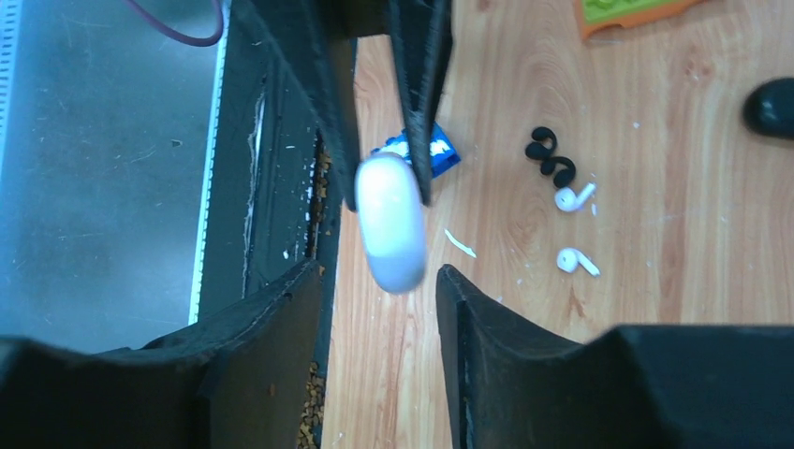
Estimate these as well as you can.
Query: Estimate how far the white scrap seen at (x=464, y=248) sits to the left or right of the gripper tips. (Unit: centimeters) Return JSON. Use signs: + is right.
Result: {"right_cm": 6.5}
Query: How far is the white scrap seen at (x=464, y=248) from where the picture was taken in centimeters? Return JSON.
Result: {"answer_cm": 33.5}
